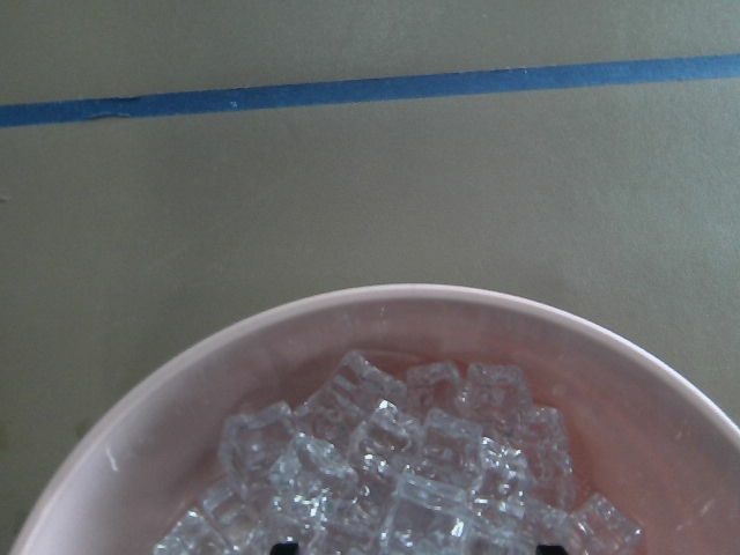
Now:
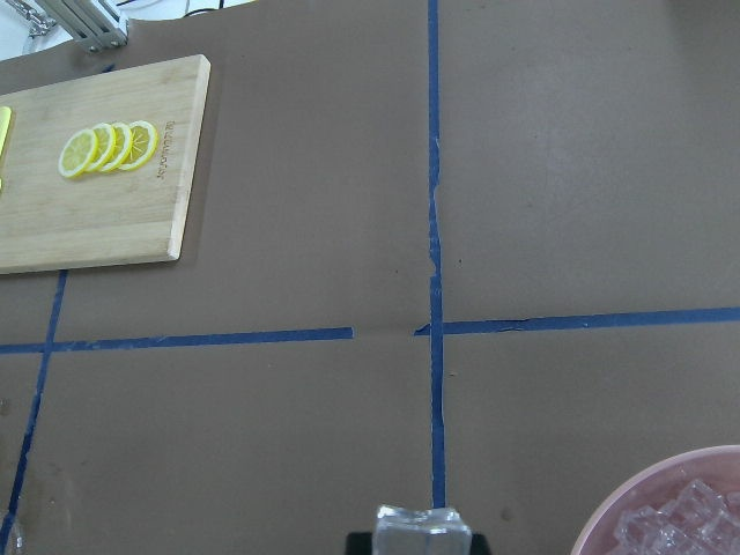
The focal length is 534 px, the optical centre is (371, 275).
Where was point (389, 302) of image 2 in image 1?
out of view
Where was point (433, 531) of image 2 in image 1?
out of view
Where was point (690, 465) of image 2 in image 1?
[296, 329]
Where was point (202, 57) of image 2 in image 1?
out of view
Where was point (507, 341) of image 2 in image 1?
[100, 136]
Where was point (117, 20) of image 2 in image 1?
out of view
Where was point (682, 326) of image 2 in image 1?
[383, 104]
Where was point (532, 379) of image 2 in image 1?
[139, 201]
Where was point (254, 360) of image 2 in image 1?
out of view
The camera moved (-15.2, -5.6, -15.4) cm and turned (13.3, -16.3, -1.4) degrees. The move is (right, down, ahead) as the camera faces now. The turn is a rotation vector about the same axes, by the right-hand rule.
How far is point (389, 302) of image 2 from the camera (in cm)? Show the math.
In image 1: out of view, so can't triangulate
Estimated depth ~ 45.6 cm
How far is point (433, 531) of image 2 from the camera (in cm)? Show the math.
In image 1: out of view, so can't triangulate
Estimated depth ~ 15.0 cm
